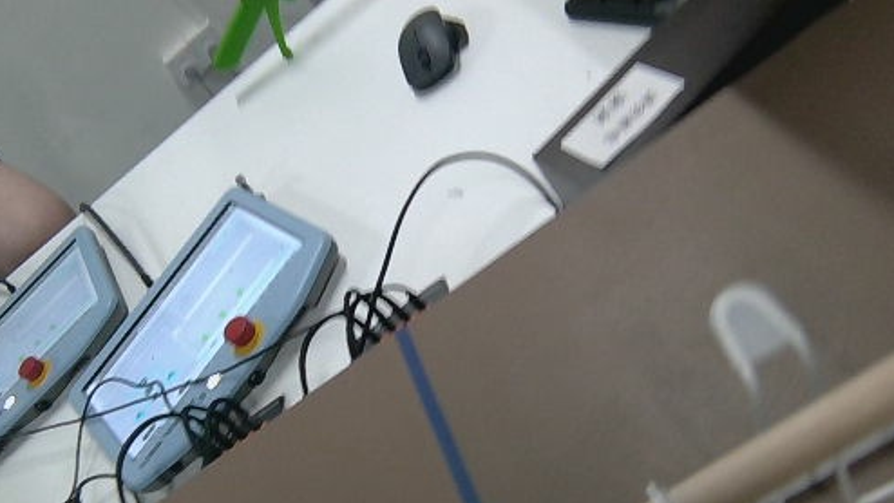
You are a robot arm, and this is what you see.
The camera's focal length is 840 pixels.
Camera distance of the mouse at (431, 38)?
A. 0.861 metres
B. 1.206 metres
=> A. 0.861 metres
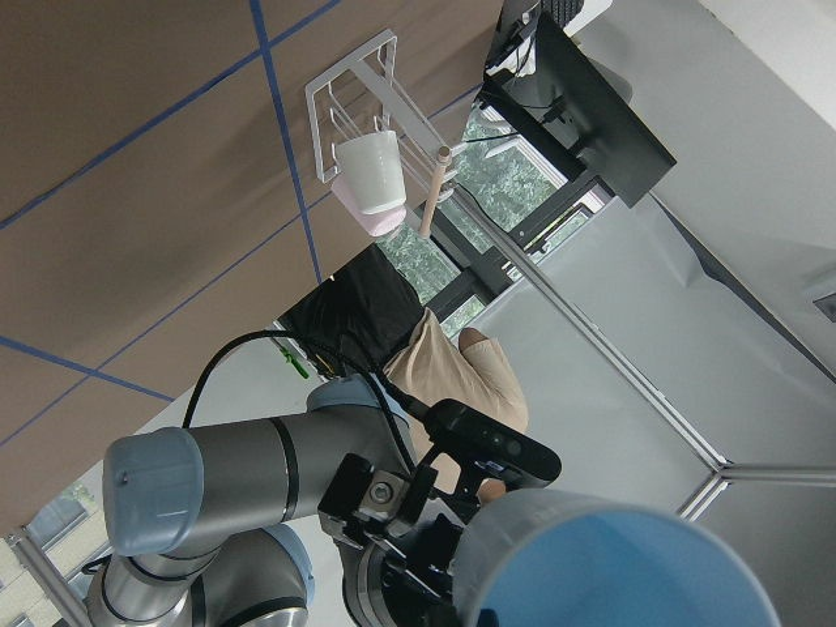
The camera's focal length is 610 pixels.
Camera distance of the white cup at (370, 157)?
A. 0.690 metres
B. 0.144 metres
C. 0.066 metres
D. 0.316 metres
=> A. 0.690 metres
